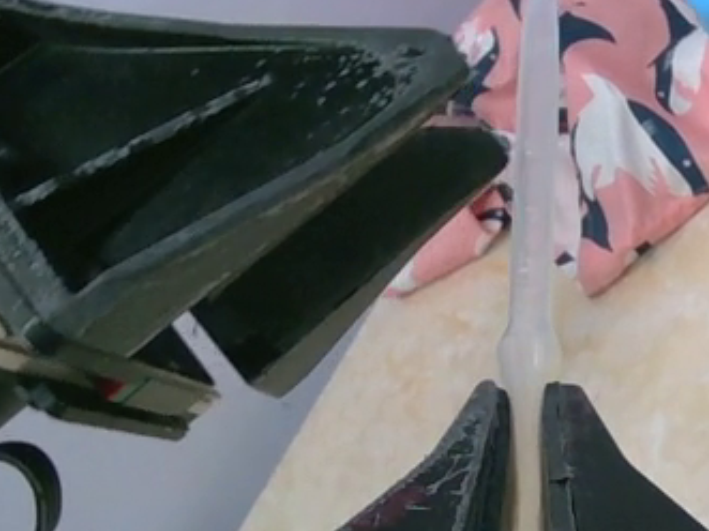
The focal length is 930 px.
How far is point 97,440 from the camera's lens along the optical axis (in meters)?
0.794

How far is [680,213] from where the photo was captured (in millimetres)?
547

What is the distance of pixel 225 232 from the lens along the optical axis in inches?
6.41

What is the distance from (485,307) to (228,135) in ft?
1.721

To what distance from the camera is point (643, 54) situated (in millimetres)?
590

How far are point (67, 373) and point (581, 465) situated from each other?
102 millimetres

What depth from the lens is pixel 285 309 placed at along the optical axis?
0.703 feet

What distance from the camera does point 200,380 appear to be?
0.204 m

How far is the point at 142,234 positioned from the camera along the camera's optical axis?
17.2cm

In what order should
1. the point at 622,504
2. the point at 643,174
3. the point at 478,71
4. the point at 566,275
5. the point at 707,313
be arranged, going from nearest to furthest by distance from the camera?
the point at 622,504 → the point at 707,313 → the point at 643,174 → the point at 566,275 → the point at 478,71

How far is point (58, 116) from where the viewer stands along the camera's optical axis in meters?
0.182

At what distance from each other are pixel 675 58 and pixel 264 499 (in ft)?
1.574

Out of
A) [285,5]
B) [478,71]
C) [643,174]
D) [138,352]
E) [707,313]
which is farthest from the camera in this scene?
[285,5]

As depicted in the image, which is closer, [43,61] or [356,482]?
[43,61]

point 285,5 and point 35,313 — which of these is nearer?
point 35,313

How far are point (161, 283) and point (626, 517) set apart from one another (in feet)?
0.318

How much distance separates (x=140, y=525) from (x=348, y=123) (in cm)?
71.2

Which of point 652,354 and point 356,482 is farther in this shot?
point 356,482

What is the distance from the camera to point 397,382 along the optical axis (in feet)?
2.373

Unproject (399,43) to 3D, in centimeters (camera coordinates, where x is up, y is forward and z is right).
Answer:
(4.0, 17.1, 0.9)

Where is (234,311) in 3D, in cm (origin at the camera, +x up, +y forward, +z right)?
(-1.0, 21.6, -2.5)

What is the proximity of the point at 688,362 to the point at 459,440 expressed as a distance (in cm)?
41.6

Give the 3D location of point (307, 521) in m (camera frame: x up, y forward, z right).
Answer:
(-0.193, 0.719, -0.032)
